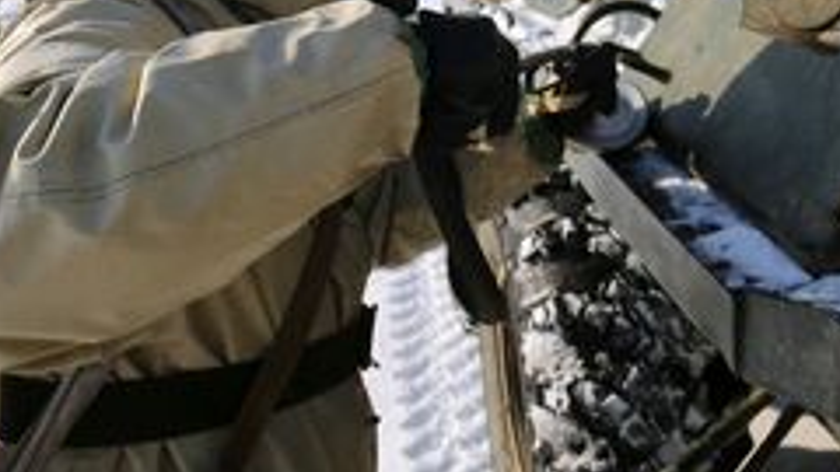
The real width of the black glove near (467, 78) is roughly 0.12 meters.
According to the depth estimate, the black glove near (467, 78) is 1.49 meters from the camera.
